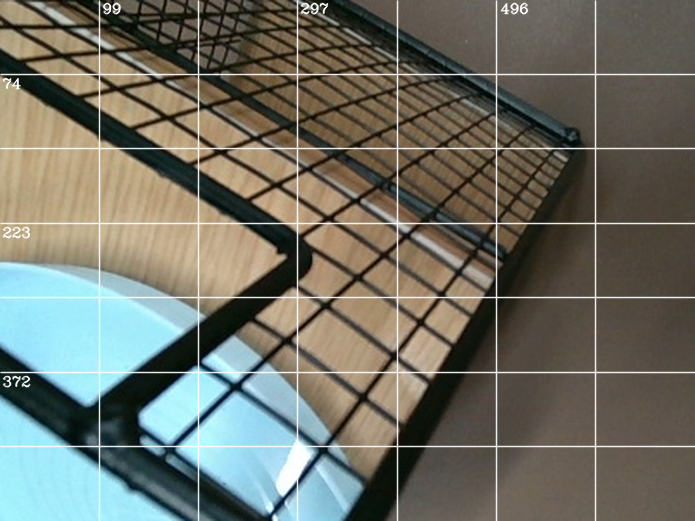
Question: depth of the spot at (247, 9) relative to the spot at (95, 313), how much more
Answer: Roughly 97 millimetres

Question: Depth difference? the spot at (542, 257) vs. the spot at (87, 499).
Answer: Roughly 81 millimetres

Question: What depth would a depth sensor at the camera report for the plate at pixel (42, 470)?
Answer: Roughly 226 millimetres

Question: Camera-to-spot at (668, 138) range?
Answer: Roughly 265 millimetres

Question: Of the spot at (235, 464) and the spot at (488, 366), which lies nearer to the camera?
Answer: The spot at (235, 464)

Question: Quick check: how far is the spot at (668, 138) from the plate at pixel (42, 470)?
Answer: Roughly 264 millimetres

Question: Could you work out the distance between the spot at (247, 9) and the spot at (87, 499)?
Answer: Roughly 195 millimetres

